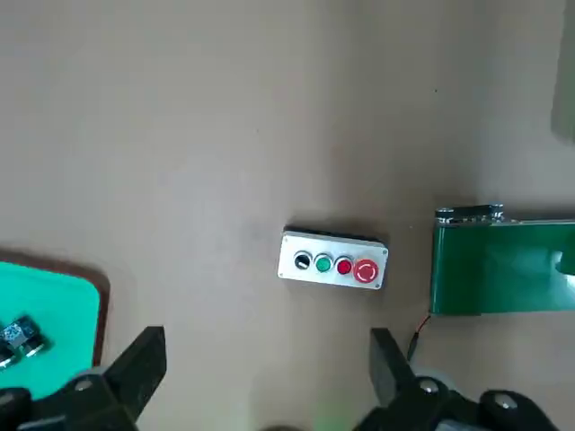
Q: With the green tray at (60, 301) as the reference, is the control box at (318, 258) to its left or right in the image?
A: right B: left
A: A: right
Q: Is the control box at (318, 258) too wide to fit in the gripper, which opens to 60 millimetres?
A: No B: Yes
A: B: Yes
